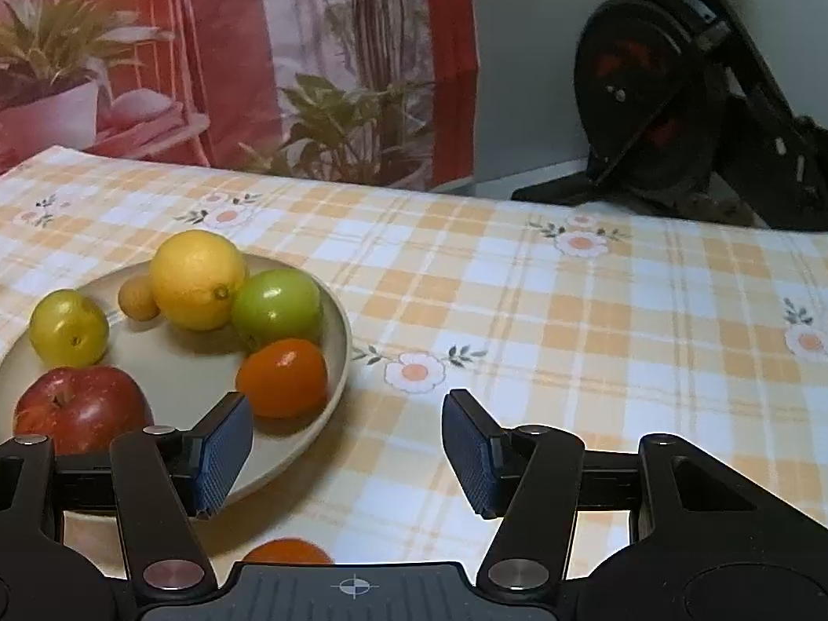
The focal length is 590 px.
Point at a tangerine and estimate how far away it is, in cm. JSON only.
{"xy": [280, 377], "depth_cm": 25.5}
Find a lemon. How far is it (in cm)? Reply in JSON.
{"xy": [198, 274], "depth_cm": 29.9}
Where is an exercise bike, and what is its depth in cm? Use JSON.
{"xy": [659, 58], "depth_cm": 104.3}
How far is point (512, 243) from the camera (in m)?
0.386
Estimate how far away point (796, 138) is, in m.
0.688
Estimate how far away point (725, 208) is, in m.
1.134
